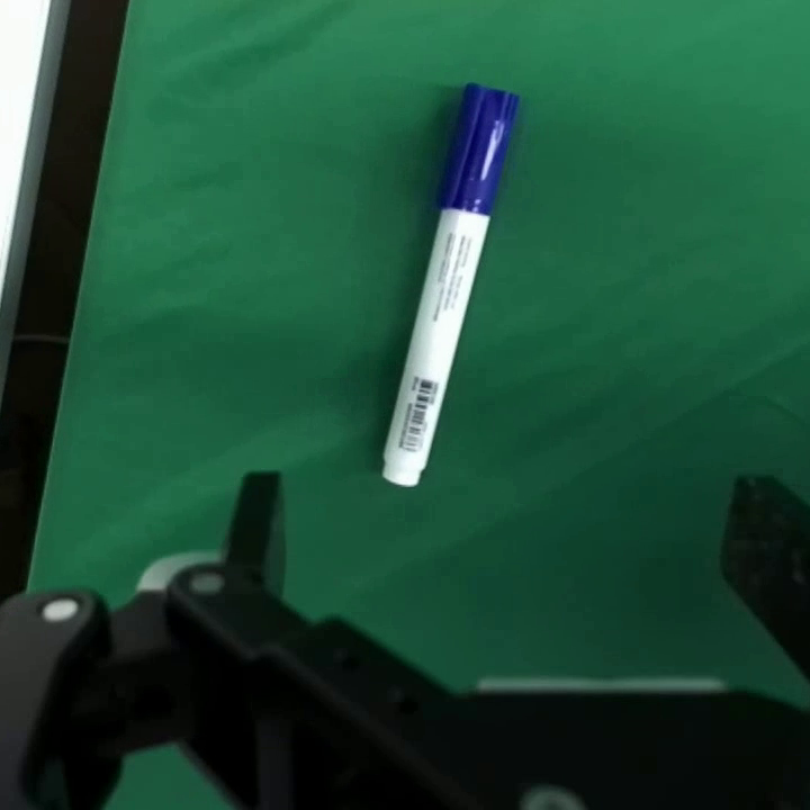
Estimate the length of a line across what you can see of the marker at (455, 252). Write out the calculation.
Actual span ≈ 12.9 cm
Edge pixels: (404, 486), (492, 89)
Span in the image = √((492 - 404)² + (486 - 89)²) = 407 px
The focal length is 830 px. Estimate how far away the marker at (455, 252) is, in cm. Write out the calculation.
Depth = focal length × actual span / span in the image = 830 × 12.9 / 407 = 26.3 cm
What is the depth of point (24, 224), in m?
0.29
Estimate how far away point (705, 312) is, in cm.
28.4
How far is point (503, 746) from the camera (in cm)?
7.7
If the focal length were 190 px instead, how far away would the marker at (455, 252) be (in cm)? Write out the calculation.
Depth = focal length × actual span / span in the image = 190 × 12.9 / 407 = 6.0 cm
